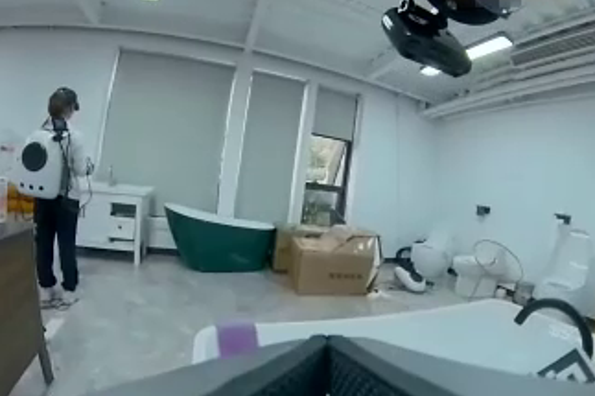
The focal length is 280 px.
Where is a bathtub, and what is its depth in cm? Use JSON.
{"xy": [212, 244], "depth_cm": 277.7}
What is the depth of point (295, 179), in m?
3.843
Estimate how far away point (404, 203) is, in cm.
441.2
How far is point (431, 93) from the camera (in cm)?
404.4
